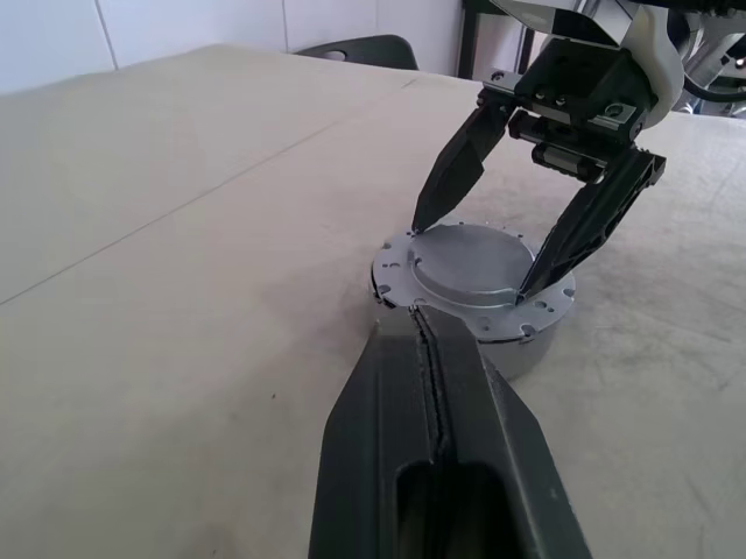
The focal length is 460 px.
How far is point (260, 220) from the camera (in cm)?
30.2
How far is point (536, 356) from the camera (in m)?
0.198
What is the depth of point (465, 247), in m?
0.223
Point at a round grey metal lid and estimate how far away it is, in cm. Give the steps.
Position in the image: (462, 268)
Edge pixels: (388, 241), (563, 314)
Size in the image = sqrt((563 - 388)^2 + (314 - 241)^2) = 190 px
True size ≈ 9.0 cm
Depth = focal length * true size / size in the image = 460 * 9.0 / 190 = 21.8 cm
